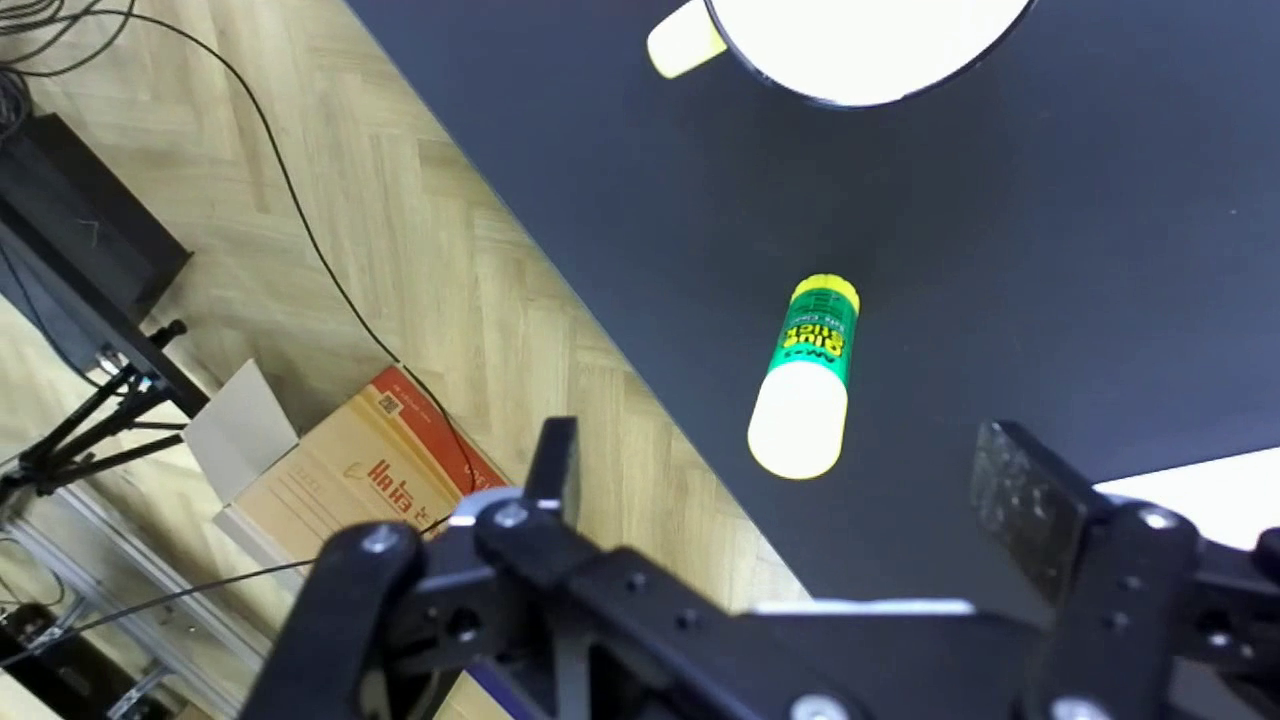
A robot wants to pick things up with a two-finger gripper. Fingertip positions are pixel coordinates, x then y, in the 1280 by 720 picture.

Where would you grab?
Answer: [[732, 382], [876, 412]]

